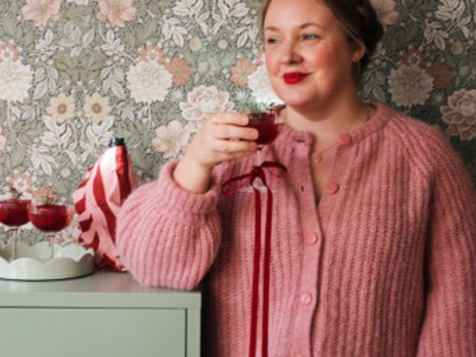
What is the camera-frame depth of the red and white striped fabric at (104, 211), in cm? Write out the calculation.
Edge pixels: (116, 138), (99, 267)
Real span parallel to the image plane ≈ 29.5 cm
Apparent span = √((116 - 99)² + (267 - 138)²) = 130 px
Focal length ≈ 820 px
Distance from the camera = focal length × real span / apparent span = 820 × 29.5 / 130 = 186.1 cm
